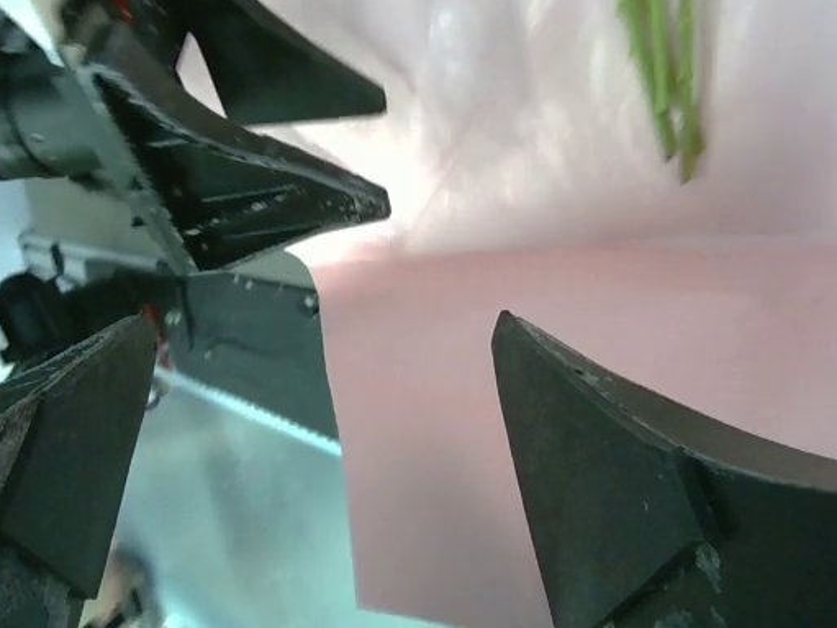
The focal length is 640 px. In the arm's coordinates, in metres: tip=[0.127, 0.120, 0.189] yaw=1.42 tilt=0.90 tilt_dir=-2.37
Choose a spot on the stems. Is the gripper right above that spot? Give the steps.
Stems: pixel (656, 22)
Going straight down, the gripper lands at: (639, 173)
Error right in the image: about -0.002 m
Error up in the image: about 0.062 m
Image right, in the arm's axes = (cos(yaw), sin(yaw)) = (cos(1.42), sin(1.42)) = (0.150, 0.989)
Image up, in the arm's axes = (-sin(yaw), cos(yaw)) = (-0.989, 0.150)
Move = error right * image right + error up * image up = -0.002 * (0.150, 0.989) + 0.062 * (-0.989, 0.150) = (-0.062, 0.007) m
Goal = tip + move = (0.127, 0.120) + (-0.062, 0.007) = (0.065, 0.127) m
Length of the move = sqrt((-0.062)^2 + 0.007^2) = 0.062 m
Lined up (within 0.02 m)? 0.062 >= 0.02, so no
